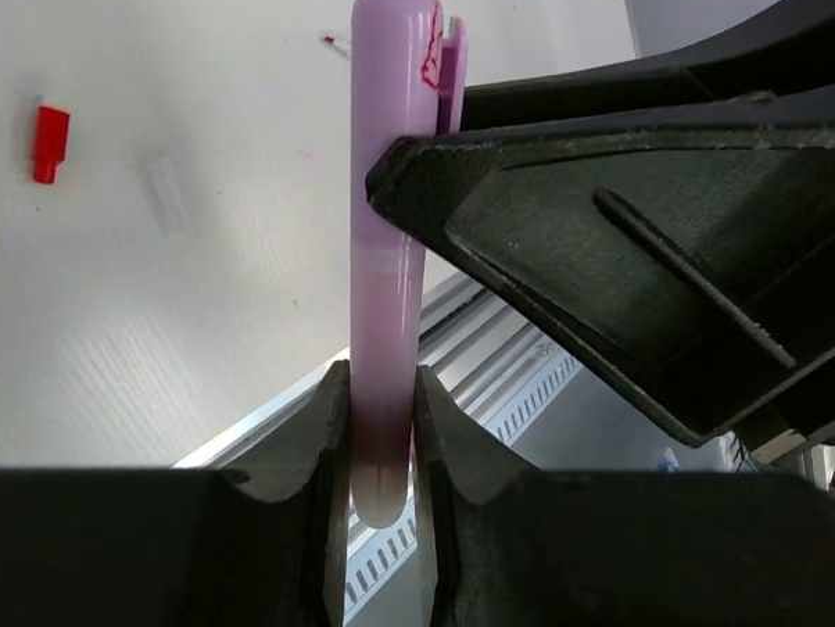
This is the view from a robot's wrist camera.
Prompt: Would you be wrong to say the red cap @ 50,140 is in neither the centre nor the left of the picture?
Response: Yes.

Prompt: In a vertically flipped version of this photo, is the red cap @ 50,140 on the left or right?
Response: Left.

